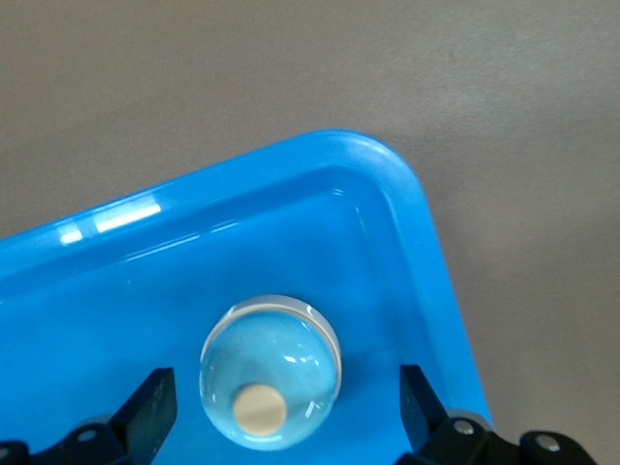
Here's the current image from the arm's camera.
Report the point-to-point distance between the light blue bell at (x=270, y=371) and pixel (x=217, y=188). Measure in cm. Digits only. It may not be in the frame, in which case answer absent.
7.3

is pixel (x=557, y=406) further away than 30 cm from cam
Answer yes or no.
no

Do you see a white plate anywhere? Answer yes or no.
no

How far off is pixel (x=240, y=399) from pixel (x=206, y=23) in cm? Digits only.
16.1

